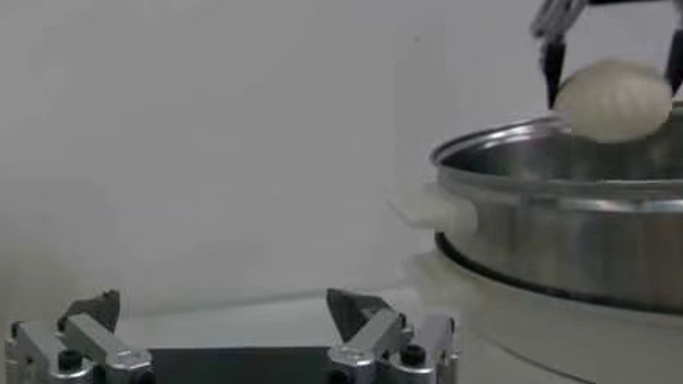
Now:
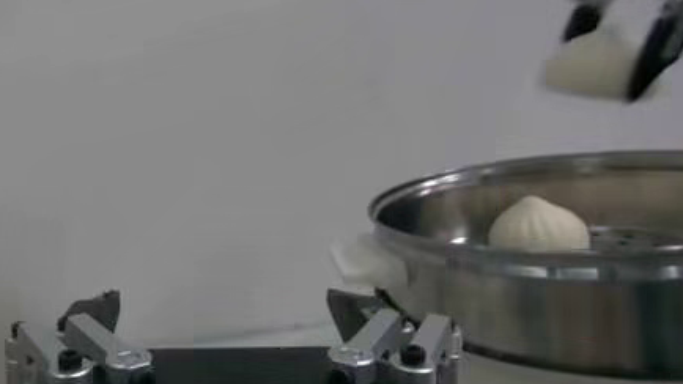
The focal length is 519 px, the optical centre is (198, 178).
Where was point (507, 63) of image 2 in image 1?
hidden
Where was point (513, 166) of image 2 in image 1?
hidden
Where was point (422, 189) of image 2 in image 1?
[488, 141]
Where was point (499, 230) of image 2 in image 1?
hidden
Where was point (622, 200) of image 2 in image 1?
out of view
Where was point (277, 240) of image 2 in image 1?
[321, 201]
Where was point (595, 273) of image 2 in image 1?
out of view
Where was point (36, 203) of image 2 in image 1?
[79, 163]
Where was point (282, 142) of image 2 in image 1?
[328, 100]
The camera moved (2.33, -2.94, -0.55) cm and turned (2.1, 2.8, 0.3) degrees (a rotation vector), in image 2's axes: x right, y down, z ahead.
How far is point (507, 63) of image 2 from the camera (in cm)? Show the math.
In image 1: hidden, so can't triangulate
Depth by eye: about 64.8 cm
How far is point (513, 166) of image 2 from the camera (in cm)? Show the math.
In image 1: hidden, so can't triangulate
Depth by eye: about 52.0 cm
